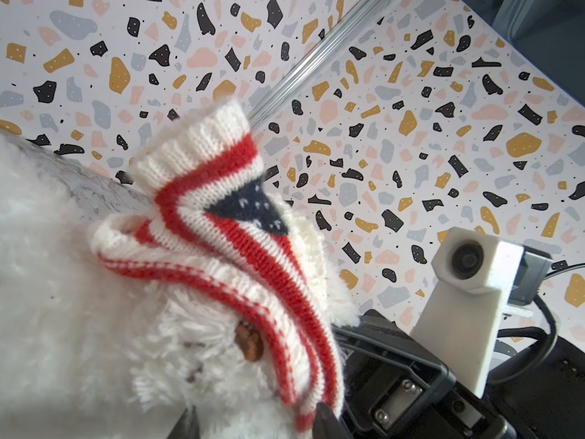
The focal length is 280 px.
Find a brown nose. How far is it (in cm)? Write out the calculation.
Pixel: (248, 337)
Endpoints: (239, 323), (260, 358)
Size in the image = √((260 - 239)² + (358 - 323)²) = 41 px
Real size ≈ 1.3 cm
Depth = focal length × real size / size in the image = 280 × 1.3 / 41 = 8.9 cm
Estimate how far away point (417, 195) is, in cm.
71.7
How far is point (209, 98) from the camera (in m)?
0.698
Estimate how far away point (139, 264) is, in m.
0.094
